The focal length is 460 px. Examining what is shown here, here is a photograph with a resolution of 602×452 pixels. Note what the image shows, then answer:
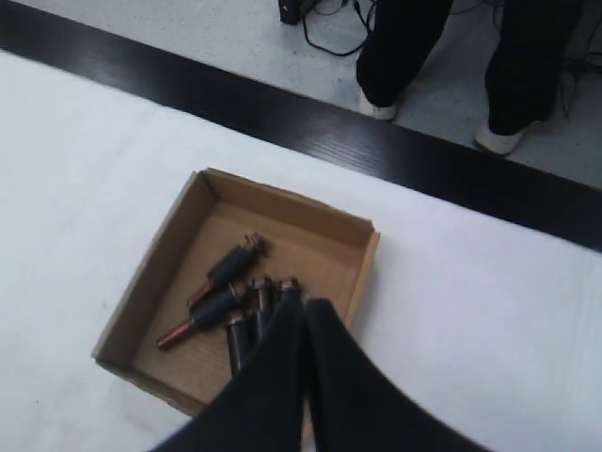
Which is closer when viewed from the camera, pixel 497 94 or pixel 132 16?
pixel 497 94

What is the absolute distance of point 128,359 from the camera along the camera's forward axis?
340 millimetres

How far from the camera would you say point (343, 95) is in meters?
1.341

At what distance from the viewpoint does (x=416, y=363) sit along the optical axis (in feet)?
1.079

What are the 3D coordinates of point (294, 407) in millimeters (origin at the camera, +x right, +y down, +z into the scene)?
(-1, 31, 71)

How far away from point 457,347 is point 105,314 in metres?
0.267

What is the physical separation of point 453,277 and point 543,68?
2.477 ft

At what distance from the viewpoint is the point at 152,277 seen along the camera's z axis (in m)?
0.347

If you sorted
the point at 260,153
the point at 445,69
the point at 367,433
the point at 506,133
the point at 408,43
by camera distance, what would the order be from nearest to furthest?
the point at 367,433 < the point at 260,153 < the point at 408,43 < the point at 506,133 < the point at 445,69

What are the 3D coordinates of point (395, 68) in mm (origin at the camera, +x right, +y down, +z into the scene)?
(213, -311, 1048)

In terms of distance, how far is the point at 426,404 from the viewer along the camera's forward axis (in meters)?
0.317

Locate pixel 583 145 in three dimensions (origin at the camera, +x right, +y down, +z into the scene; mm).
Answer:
(722, -153, 1188)

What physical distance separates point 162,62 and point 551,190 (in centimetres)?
38.6

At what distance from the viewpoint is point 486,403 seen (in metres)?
0.314

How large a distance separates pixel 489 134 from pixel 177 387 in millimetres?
1055

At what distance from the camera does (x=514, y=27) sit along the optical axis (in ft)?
2.922

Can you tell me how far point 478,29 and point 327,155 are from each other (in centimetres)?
119.2

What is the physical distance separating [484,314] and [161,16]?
1522 mm

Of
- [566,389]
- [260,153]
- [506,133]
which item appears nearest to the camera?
[566,389]

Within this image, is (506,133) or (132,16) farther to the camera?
(132,16)

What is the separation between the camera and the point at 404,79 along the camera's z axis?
1.099m

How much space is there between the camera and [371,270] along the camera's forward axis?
0.361m

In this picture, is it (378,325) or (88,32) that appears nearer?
(378,325)
